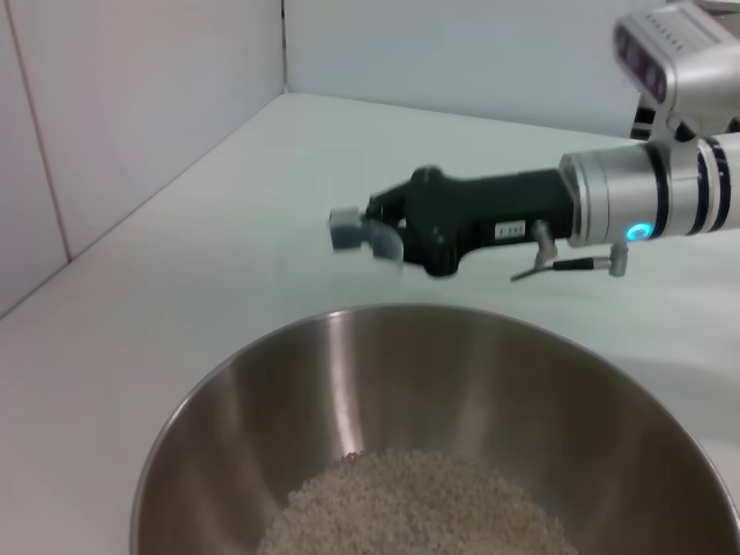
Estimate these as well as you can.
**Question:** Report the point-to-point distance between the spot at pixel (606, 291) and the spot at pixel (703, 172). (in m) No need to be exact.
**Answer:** 0.17 meters

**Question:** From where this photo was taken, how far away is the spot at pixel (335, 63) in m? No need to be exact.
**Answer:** 0.81 meters

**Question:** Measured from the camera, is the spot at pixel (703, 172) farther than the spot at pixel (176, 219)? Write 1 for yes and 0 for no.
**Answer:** 0

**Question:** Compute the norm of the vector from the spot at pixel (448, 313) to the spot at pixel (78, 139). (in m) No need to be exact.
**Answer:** 0.31 meters

